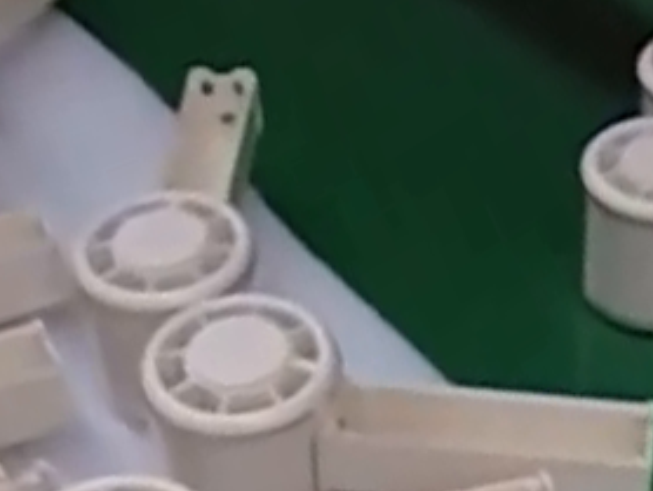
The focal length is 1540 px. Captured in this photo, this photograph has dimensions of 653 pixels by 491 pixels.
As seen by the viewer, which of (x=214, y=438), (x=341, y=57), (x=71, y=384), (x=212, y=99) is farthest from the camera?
(x=341, y=57)

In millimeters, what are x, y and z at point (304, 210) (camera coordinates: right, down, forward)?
(-19, -30, 1329)

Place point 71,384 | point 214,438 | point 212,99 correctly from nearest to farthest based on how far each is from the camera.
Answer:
point 214,438, point 71,384, point 212,99

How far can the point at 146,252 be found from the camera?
490 millimetres

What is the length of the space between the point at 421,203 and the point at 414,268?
82 millimetres

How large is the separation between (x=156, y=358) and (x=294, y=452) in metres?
0.049

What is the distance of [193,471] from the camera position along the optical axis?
45.1 centimetres

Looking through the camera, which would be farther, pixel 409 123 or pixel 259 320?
pixel 409 123

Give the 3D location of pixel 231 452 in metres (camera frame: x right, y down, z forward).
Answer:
(-0.027, 0.060, 0.446)

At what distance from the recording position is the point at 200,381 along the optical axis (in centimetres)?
44.7

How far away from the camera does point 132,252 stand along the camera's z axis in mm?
491

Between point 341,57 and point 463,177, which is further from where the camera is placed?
point 463,177

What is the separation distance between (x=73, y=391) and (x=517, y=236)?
3.705ft

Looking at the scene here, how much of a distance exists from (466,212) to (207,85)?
951 mm

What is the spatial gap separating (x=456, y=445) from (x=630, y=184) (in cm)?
13.3

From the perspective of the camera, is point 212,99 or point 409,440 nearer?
point 409,440

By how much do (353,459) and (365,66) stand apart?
31.08 inches

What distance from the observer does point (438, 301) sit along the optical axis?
5.129ft

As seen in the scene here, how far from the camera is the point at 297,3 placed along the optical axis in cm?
103.6

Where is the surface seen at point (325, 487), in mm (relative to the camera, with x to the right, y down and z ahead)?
(0, 73, 466)

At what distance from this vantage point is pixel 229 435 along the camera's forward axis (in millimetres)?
440

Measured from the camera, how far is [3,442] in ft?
1.647

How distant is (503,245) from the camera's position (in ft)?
5.155
